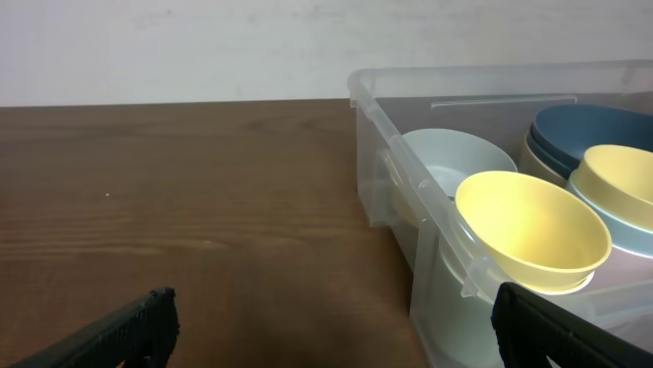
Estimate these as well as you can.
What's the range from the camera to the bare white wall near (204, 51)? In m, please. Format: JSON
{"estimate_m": 0.540}

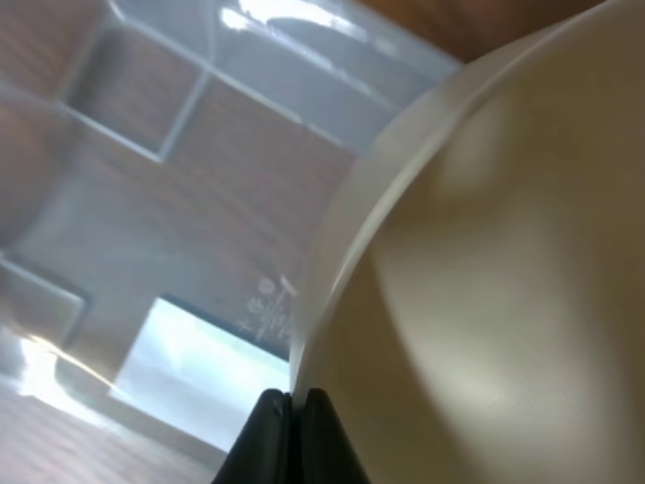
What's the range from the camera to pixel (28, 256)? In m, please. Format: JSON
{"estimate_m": 0.300}

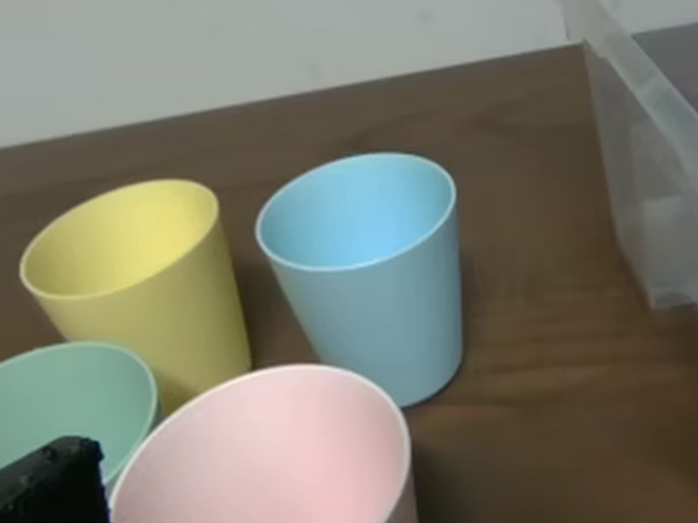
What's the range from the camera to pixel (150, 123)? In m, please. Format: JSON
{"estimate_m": 0.638}

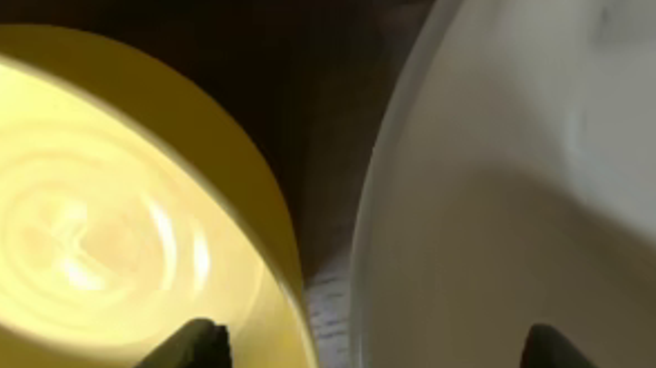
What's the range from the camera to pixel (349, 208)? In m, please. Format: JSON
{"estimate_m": 0.154}

